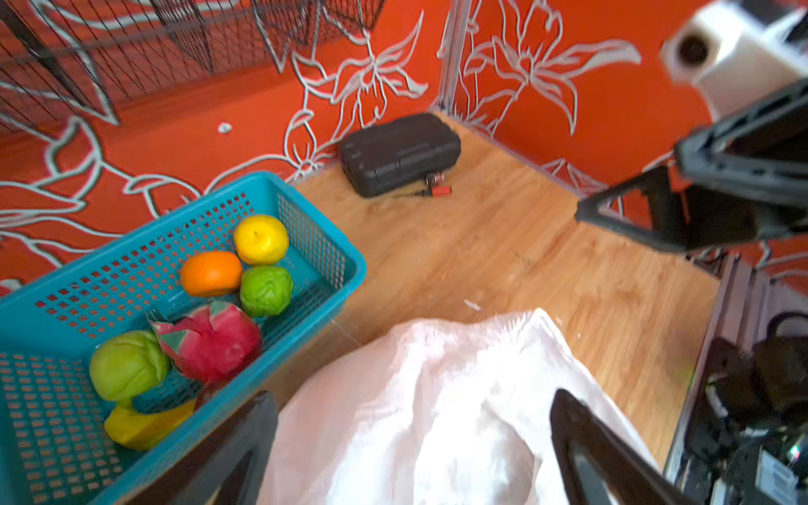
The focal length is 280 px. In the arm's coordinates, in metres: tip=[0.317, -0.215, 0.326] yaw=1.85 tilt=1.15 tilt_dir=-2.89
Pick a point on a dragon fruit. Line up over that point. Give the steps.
Dragon fruit: pixel (211, 344)
Going straight down, the gripper lands at: (399, 453)
Gap right in the image ~ -0.208 m
Gap up in the image ~ 0.100 m
Image right, in the arm's axes = (cos(yaw), sin(yaw)) = (cos(1.85), sin(1.85)) = (-0.276, 0.961)
Image up, in the arm's axes = (-sin(yaw), cos(yaw)) = (-0.961, -0.276)
Move = gap right * image right + gap up * image up = -0.208 * (-0.276, 0.961) + 0.100 * (-0.961, -0.276) = (-0.039, -0.227) m
New position = tip + move = (0.317, -0.215) + (-0.039, -0.227) = (0.278, -0.442) m
Length of the move = sqrt((-0.039)**2 + (-0.227)**2) = 0.230 m
Lined up before the move (within 0.02 m)? 0.230 >= 0.02, so no
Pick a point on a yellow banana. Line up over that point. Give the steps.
Yellow banana: pixel (139, 430)
Going straight down, the gripper lands at: (399, 453)
Gap right in the image ~ -0.282 m
Gap up in the image ~ 0.031 m
Image right, in the arm's axes = (cos(yaw), sin(yaw)) = (cos(1.85), sin(1.85)) = (-0.276, 0.961)
Image up, in the arm's axes = (-sin(yaw), cos(yaw)) = (-0.961, -0.276)
Move = gap right * image right + gap up * image up = -0.282 * (-0.276, 0.961) + 0.031 * (-0.961, -0.276) = (0.048, -0.280) m
New position = tip + move = (0.317, -0.215) + (0.048, -0.280) = (0.365, -0.495) m
Length of the move = sqrt(0.048**2 + (-0.280)**2) = 0.284 m
Lined up before the move (within 0.02 m)? 0.284 >= 0.02, so no
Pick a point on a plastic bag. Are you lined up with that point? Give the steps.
Plastic bag: pixel (419, 421)
Going straight down, the gripper lands at: (399, 453)
Gap right in the image ~ 0.016 m
Gap up in the image ~ 0.018 m
Image right, in the arm's axes = (cos(yaw), sin(yaw)) = (cos(1.85), sin(1.85)) = (-0.276, 0.961)
Image up, in the arm's axes = (-sin(yaw), cos(yaw)) = (-0.961, -0.276)
Move = gap right * image right + gap up * image up = 0.016 * (-0.276, 0.961) + 0.018 * (-0.961, -0.276) = (-0.022, 0.010) m
New position = tip + move = (0.317, -0.215) + (-0.022, 0.010) = (0.295, -0.205) m
Length of the move = sqrt((-0.022)**2 + 0.010**2) = 0.024 m
Lined up (within 0.02 m)? 0.024 >= 0.02, so no
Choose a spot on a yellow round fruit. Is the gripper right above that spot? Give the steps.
Yellow round fruit: pixel (259, 235)
Going straight down, the gripper lands at: (399, 453)
Gap right in the image ~ -0.209 m
Gap up in the image ~ 0.257 m
Image right, in the arm's axes = (cos(yaw), sin(yaw)) = (cos(1.85), sin(1.85)) = (-0.276, 0.961)
Image up, in the arm's axes = (-sin(yaw), cos(yaw)) = (-0.961, -0.276)
Move = gap right * image right + gap up * image up = -0.209 * (-0.276, 0.961) + 0.257 * (-0.961, -0.276) = (-0.189, -0.272) m
New position = tip + move = (0.317, -0.215) + (-0.189, -0.272) = (0.128, -0.487) m
Length of the move = sqrt((-0.189)**2 + (-0.272)**2) = 0.331 m
Lined up (within 0.02 m)? 0.331 >= 0.02, so no
